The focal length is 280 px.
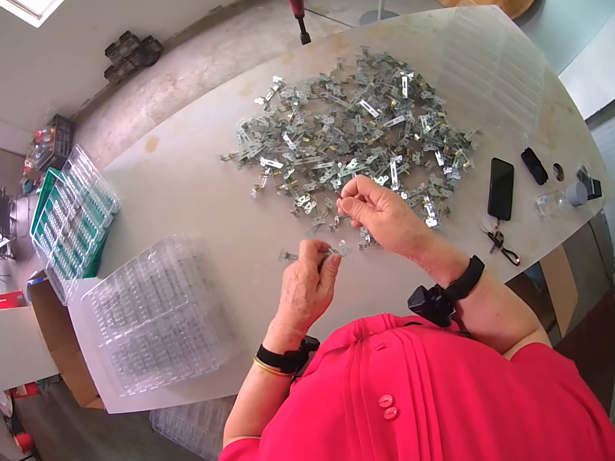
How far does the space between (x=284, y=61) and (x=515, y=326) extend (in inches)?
34.98

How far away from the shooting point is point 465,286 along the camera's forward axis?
30.7cm

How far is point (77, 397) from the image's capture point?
110.9 centimetres

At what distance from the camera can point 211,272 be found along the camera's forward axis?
72.5cm

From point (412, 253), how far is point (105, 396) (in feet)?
3.801

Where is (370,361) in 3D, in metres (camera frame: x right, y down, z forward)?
(0.066, 0.132, 0.258)

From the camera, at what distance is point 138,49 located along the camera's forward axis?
1666mm

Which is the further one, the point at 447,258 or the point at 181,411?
the point at 181,411

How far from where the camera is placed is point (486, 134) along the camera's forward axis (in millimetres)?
633

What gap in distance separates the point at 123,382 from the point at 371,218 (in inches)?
32.32

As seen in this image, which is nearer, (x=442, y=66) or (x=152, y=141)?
(x=442, y=66)

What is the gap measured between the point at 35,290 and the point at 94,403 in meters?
0.945

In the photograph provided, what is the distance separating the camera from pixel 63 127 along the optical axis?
1.789 m

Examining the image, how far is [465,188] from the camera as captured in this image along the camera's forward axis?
63.6 centimetres

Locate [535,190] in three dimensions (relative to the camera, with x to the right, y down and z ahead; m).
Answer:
(0.671, -0.128, 0.612)

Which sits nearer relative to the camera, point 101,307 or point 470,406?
point 470,406

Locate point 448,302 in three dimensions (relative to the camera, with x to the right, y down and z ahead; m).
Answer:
(0.186, 0.090, 0.324)

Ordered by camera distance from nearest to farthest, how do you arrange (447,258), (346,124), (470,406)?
(470,406), (447,258), (346,124)

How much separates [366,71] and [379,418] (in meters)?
0.811

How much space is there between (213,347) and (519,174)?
3.075 feet

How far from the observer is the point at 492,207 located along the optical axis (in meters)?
0.626

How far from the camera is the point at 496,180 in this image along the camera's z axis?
627 mm

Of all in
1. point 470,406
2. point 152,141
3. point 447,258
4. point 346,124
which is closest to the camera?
point 470,406
